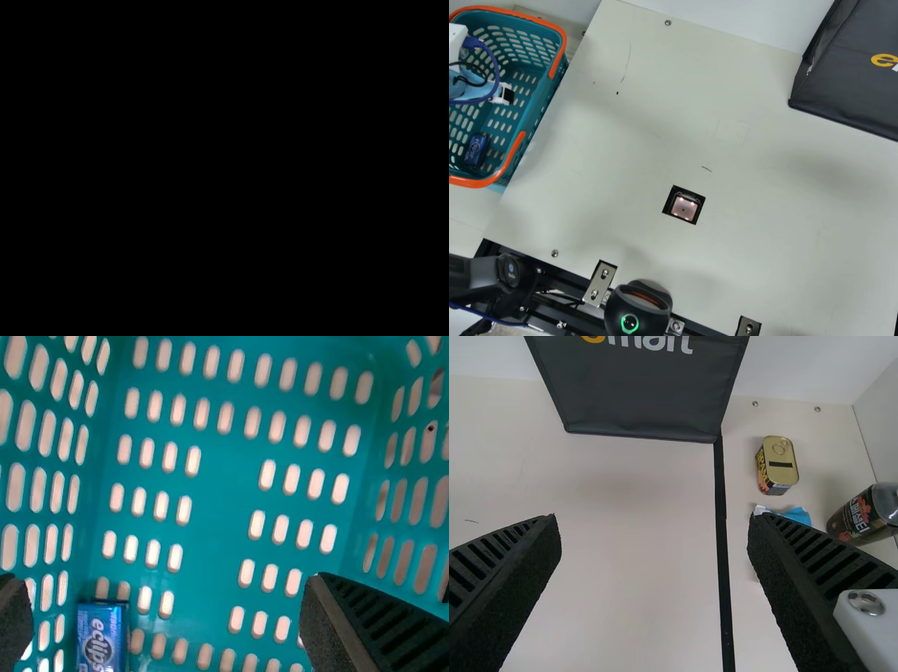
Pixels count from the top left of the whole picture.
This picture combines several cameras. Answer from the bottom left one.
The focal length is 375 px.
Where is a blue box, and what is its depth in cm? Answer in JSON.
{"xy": [102, 652], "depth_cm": 28.4}
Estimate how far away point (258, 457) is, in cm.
27.8
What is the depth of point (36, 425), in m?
0.21
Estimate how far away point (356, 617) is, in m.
0.09
